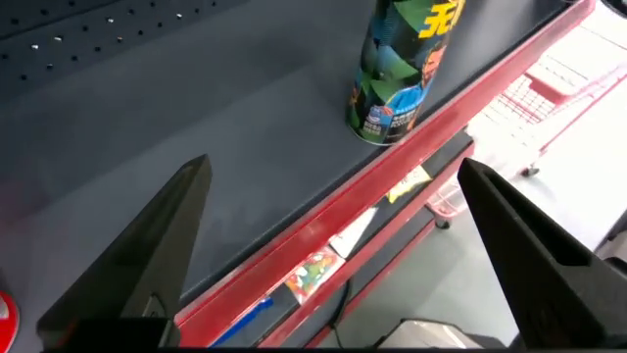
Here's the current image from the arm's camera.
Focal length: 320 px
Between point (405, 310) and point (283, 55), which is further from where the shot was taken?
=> Point (405, 310).
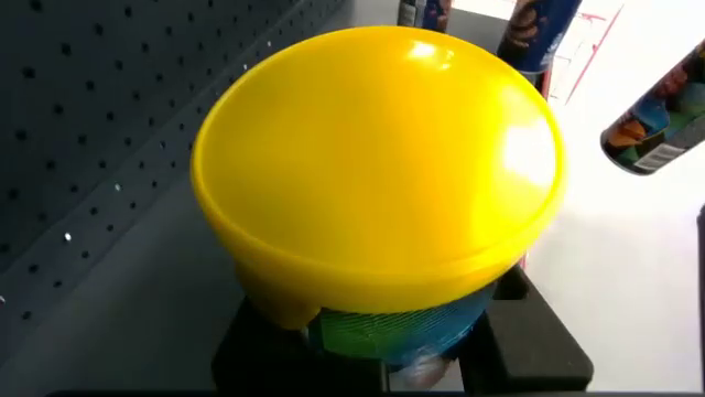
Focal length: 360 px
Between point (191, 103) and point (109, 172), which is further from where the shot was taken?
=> Point (191, 103).
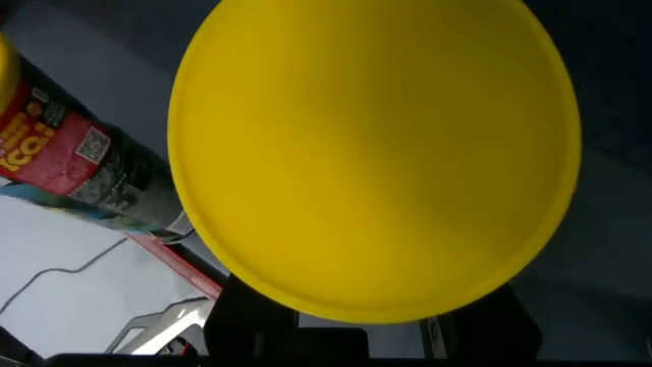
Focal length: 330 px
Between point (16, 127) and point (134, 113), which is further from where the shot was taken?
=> Point (134, 113).
